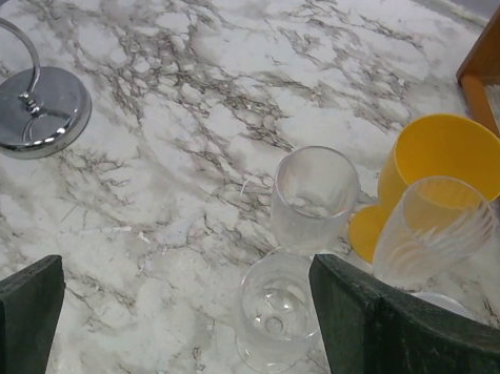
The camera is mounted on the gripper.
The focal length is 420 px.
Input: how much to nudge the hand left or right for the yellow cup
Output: Right by 0.198 m.
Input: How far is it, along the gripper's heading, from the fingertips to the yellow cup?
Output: About 0.169 m.
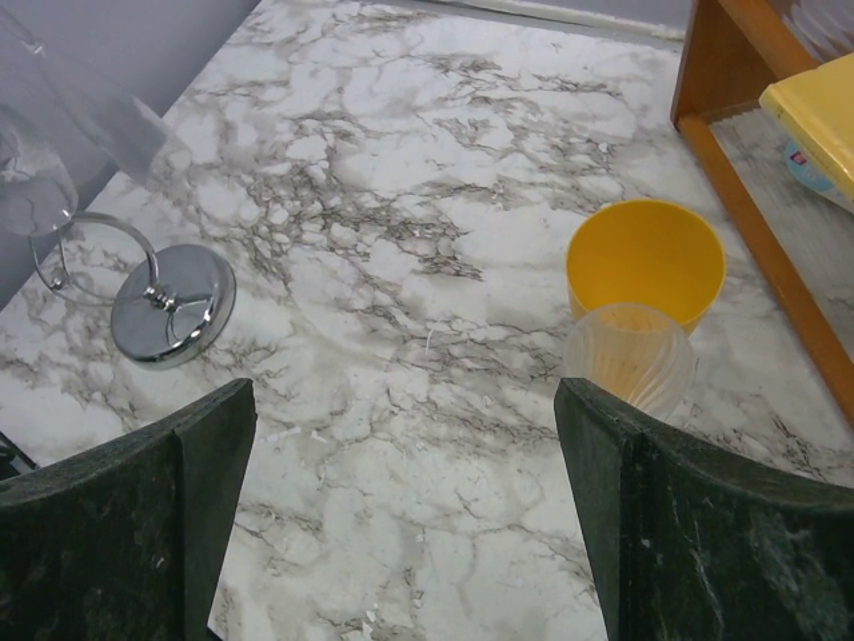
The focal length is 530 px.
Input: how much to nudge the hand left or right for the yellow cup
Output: Right by 0.141 m.
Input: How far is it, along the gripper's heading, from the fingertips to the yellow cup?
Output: About 0.150 m.
